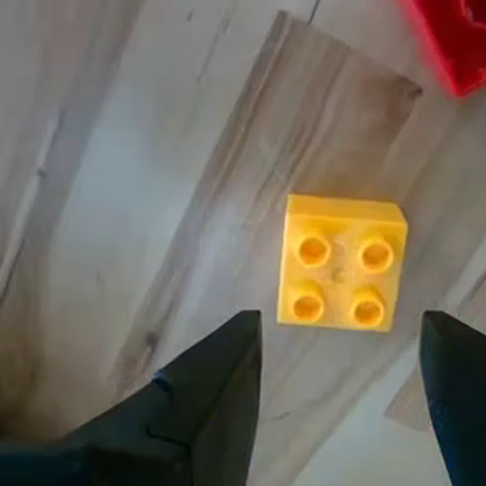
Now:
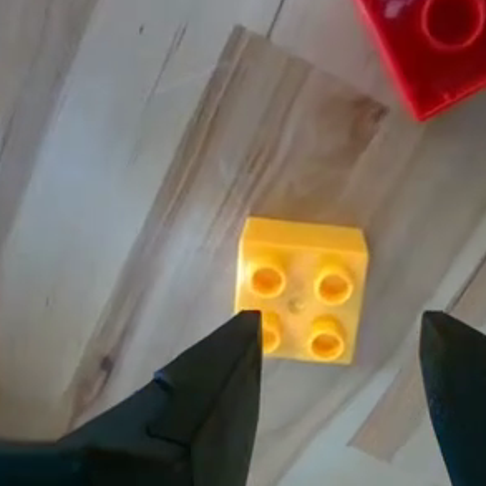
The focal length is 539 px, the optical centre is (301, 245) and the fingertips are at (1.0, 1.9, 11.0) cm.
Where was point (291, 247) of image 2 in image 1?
[334, 220]
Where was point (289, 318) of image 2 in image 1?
[332, 287]
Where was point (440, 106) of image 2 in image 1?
[478, 82]
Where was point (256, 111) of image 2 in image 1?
[298, 93]
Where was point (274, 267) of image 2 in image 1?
[319, 238]
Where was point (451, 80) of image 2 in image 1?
out of view
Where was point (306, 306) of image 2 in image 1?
[348, 275]
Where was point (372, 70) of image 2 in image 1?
[407, 51]
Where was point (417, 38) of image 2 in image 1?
[455, 18]
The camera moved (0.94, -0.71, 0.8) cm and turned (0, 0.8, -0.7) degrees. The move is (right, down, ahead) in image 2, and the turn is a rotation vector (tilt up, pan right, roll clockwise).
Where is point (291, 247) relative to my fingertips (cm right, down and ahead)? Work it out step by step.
In image 1: (334, 220)
Lens distortion: small
With the camera's turn undone = (334, 220) rotated by (0, -0.8, 0.7) degrees = (327, 220)
Shift in x = 327 - 291 = 36 px
Pixels from centre = 327 - 301 = 26 px
Depth = (focal length * move right - pixels from centre * move ahead) / shift = (539 * 0.94 - 26 * 0.8) / 36 = (506.66 - 20.8) / 36 = 485.86 / 36 = 13.5 cm
Right of the camera = (x - centre x) * depth / focal length = (291 - 301) * 13.5 / 539 = -0.3 cm
Down from the camera = (y - centre y) * depth / focal length = (247 - 245) * 13.5 / 539 = 0.1 cm
Offset = (right, down, depth) - fingertips = (-0.3, 0.1, 13.5) - (1.0, 1.9, 11.0) = (-1.3, -1.8, 2.5) cm
Is that point where the fingertips would close? no
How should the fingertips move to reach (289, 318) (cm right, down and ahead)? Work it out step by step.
In image 1: (332, 287)
Lens distortion: small
With the camera's turn undone = (332, 287) rotated by (0, -0.8, 0.7) degrees = (324, 287)
Shift in x = 324 - 289 = 35 px
Pixels from centre = 324 - 301 = 23 px
Depth = (focal length * move right - pixels from centre * move ahead) / shift = (539 * 0.94 - 23 * 0.8) / 35 = (506.66 - 18.4) / 35 = 488.26 / 35 = 14.0 cm
Right of the camera = (x - centre x) * depth / focal length = (289 - 301) * 14.0 / 539 = -0.3 cm
Down from the camera = (y - centre y) * depth / focal length = (318 - 245) * 14.0 / 539 = 1.9 cm
Offset = (right, down, depth) - fingertips = (-0.3, 1.9, 14.0) - (1.0, 1.9, 11.0) = (-1.3, 0.0, 3.0) cm
Is that point where the fingertips would close? no
